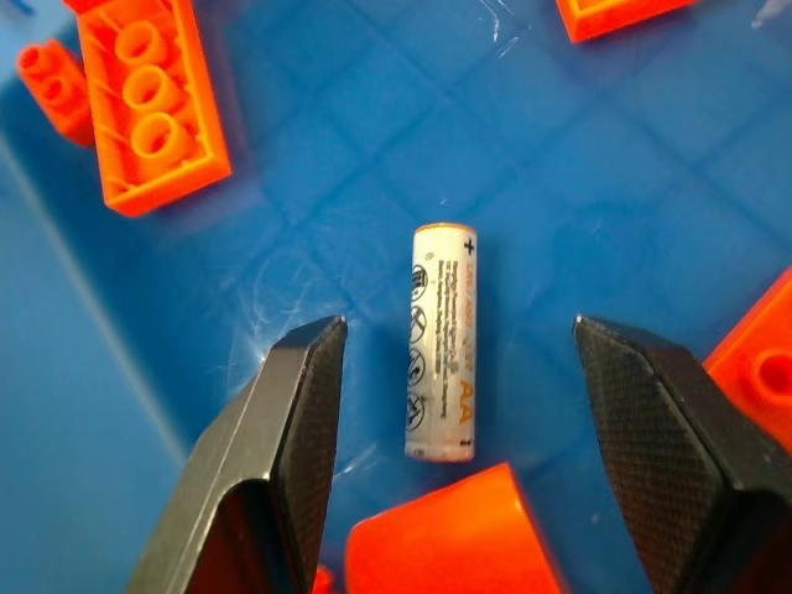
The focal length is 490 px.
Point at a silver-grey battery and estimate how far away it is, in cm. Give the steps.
Pixel: (443, 342)
Edge pixels: (440, 462), (442, 223)
Size in the image = sqrt((442 - 440)**2 + (462 - 223)**2) = 239 px
True size ~ 5.1 cm
Distance = focal length * true size / size in the image = 490 * 5.1 / 239 = 10.5 cm
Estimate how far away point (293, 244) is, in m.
0.129
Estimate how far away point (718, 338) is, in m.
0.103
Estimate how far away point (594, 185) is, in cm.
11.7
